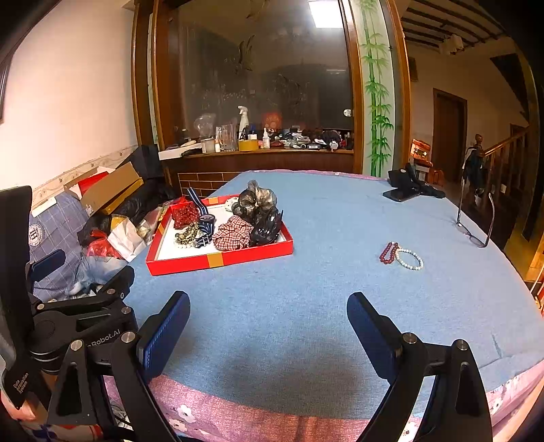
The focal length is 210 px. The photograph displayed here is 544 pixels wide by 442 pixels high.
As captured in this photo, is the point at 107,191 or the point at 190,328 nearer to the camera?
the point at 190,328

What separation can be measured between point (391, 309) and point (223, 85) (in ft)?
4.52

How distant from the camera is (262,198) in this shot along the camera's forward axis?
1.396 ft

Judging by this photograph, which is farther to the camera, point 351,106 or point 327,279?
point 351,106

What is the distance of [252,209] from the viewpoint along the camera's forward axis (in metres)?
0.42

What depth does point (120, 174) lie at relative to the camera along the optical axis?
919 millimetres

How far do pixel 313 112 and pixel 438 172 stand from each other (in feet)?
12.58

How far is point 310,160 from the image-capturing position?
967 mm

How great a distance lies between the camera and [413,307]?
233 mm

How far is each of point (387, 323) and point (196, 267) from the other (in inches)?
12.54

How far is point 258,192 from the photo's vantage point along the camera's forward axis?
42.3 centimetres

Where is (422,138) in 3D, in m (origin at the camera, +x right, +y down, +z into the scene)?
(3.212, -2.002, 3.126)

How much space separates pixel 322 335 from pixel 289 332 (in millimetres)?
40

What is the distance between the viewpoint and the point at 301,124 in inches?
40.84

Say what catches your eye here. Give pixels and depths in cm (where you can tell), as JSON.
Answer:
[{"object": "red box", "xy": [218, 260], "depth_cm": 34.4}, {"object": "white pearl bracelet", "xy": [410, 258]}, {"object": "dark red bracelet", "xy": [388, 252]}, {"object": "phone", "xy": [401, 194], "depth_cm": 59.5}]

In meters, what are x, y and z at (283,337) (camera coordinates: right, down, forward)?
(0.018, 0.122, 0.227)

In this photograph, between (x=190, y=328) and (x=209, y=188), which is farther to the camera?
(x=209, y=188)

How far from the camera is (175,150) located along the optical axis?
45.04 inches
